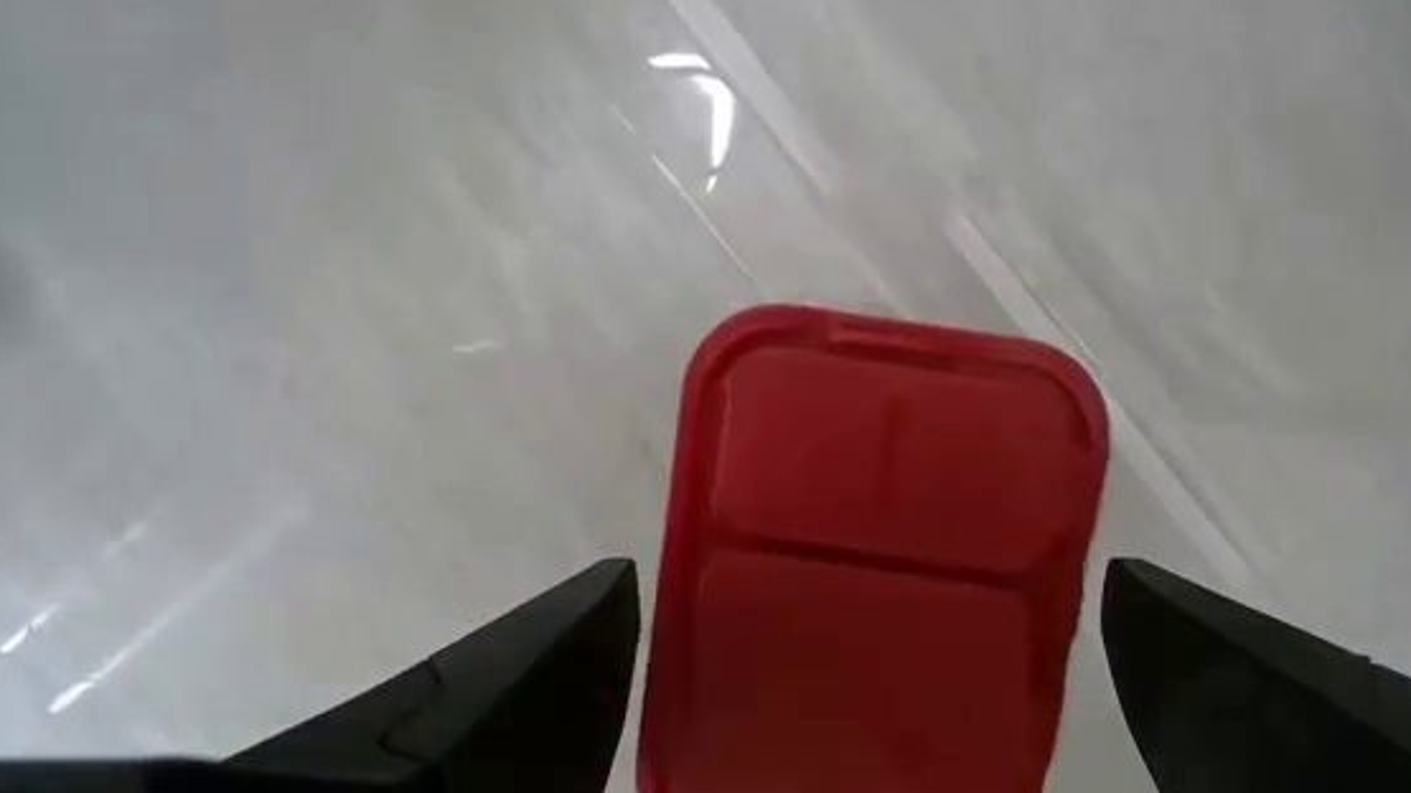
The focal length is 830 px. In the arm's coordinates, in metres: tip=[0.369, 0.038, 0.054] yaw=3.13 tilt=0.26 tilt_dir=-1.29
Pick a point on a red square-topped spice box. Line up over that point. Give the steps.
Red square-topped spice box: pixel (870, 590)
Going straight down, the gripper lands at: (879, 601)
Error right in the image ~ -0.001 m
Error up in the image ~ 0.006 m
Image right, in the arm's axes = (cos(yaw), sin(yaw)) = (cos(3.13), sin(3.13)) = (-1.000, 0.012)
Image up, in the arm's axes = (-sin(yaw), cos(yaw)) = (-0.012, -1.000)
Move = error right * image right + error up * image up = -0.001 * (-1.000, 0.012) + 0.006 * (-0.012, -1.000) = (0.001, -0.006) m
Target = tip + move = (0.369, 0.038) + (0.001, -0.006) = (0.370, 0.032) m
Distance to move = sqrt(0.001**2 + (-0.006)**2) = 0.006 m
Already lined up (within 0.02 m)? 0.006 < 0.02, so yes
